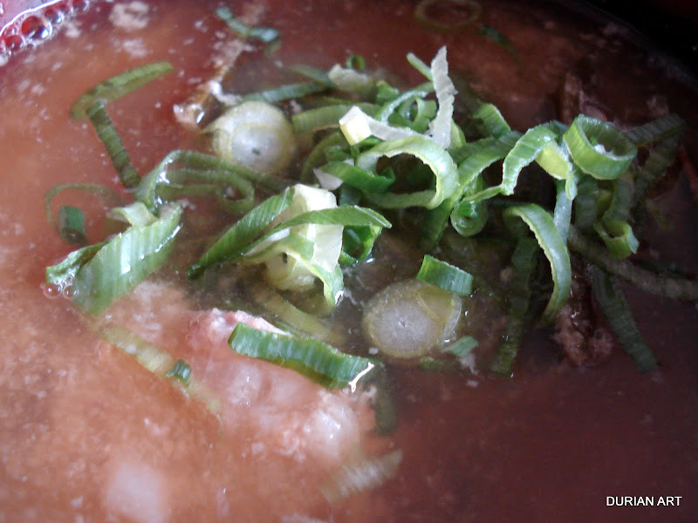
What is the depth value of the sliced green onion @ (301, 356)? 13.7 cm.
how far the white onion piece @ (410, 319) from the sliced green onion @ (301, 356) 2.0 cm.
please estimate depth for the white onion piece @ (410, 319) 14.8 cm.
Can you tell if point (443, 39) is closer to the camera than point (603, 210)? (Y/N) N.
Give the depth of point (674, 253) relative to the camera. 15.6 cm.
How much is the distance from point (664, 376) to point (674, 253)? 2.1 cm.
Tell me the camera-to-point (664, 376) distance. 14.6 cm.
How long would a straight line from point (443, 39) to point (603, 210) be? 5.2 cm.
